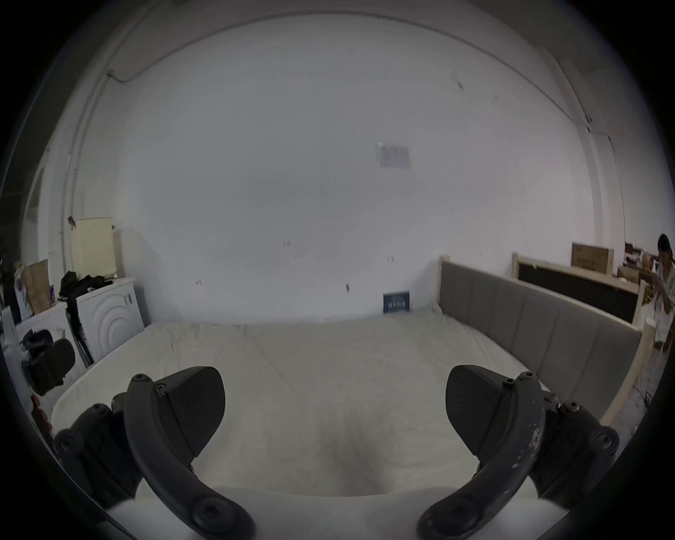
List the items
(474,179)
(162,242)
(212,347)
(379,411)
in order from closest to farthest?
(379,411), (212,347), (162,242), (474,179)

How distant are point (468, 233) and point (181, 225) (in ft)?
6.428

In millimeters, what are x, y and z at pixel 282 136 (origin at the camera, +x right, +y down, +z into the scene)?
(-331, -806, 1001)

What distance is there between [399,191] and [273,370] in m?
1.158

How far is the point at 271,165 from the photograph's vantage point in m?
1.031

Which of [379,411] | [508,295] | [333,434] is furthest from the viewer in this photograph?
[508,295]

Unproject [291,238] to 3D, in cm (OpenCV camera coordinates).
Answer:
(-26.8, -18.7, 111.8)

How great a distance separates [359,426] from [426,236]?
3.628 ft

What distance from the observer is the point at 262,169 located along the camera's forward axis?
1032 millimetres

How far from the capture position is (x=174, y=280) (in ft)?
3.588

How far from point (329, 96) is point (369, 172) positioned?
59.3 cm

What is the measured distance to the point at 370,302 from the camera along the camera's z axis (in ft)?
4.004

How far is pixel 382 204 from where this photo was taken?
112.6 centimetres

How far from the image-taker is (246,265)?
112.2 cm

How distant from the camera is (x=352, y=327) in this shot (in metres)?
1.042

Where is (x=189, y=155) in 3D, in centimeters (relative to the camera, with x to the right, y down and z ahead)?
(-100.1, -77.9, 95.0)

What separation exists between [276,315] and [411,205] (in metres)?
1.083

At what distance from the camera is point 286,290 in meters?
1.166

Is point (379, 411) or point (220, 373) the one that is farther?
point (220, 373)

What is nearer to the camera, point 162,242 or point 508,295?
point 508,295

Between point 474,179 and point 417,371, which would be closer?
point 417,371

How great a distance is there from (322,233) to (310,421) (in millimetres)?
927

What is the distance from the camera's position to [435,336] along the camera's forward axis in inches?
32.87
